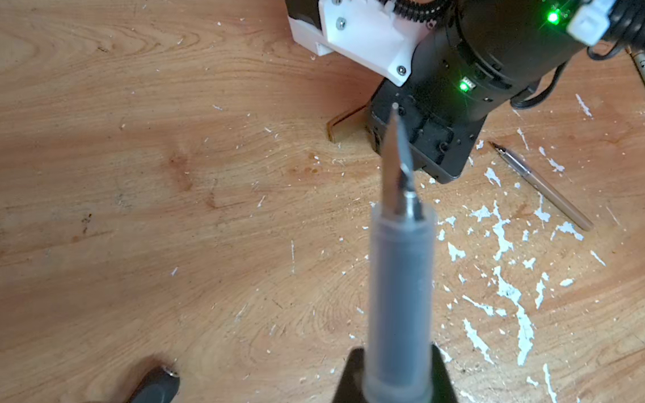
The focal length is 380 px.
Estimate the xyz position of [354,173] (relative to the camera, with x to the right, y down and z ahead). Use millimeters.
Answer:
(28, -22, 310)

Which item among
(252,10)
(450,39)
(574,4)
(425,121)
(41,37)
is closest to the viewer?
(574,4)

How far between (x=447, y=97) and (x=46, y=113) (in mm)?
260

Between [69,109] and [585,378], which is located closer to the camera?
[69,109]

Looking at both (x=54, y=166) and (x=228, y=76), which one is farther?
(x=228, y=76)

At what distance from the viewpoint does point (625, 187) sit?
36.3 centimetres

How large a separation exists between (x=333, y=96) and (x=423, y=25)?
4.87 inches

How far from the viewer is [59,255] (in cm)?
26.5

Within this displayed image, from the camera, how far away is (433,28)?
200mm

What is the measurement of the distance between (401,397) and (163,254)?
23.6 centimetres

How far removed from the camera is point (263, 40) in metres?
0.321

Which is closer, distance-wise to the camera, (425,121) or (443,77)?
(443,77)

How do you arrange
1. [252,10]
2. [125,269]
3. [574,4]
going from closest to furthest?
[574,4]
[125,269]
[252,10]

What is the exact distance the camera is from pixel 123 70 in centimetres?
29.5

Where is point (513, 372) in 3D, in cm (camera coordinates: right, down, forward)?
(15.1, 12.5, 29.8)

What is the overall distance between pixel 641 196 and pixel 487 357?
252 millimetres

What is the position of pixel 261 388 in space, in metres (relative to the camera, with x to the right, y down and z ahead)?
(-0.035, 0.108, 0.268)

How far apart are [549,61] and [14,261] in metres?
0.307

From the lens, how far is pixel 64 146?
278 millimetres

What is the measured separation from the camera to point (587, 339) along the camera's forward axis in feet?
1.037

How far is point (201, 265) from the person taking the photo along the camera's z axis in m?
0.277

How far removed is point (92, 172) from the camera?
27.7 cm

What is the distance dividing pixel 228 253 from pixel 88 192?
3.69 inches
